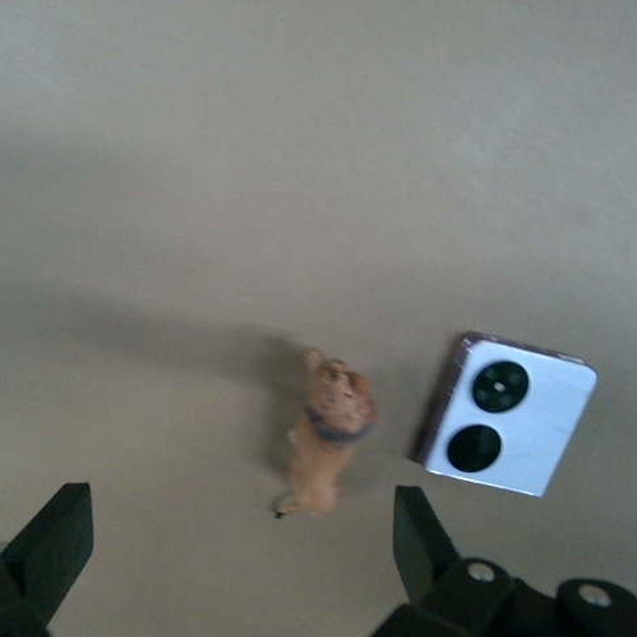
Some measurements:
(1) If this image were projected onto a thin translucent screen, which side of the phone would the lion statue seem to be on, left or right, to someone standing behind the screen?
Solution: right
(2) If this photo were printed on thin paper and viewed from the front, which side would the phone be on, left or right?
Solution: right
